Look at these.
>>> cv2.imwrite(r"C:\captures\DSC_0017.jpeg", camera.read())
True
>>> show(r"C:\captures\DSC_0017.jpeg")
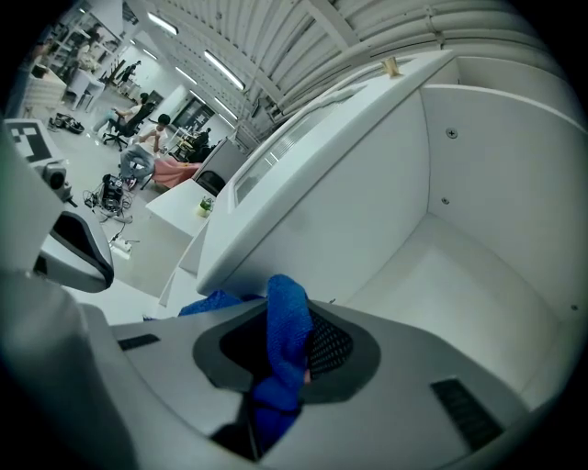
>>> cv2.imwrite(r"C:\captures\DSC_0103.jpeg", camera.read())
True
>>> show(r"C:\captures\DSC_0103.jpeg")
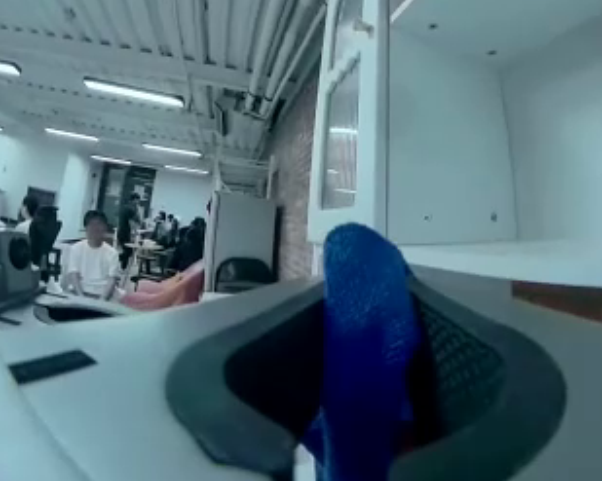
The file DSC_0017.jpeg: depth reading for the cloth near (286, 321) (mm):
80
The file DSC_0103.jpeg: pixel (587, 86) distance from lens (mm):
239
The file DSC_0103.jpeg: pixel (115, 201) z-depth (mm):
4479
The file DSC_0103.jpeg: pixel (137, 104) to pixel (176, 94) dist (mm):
791
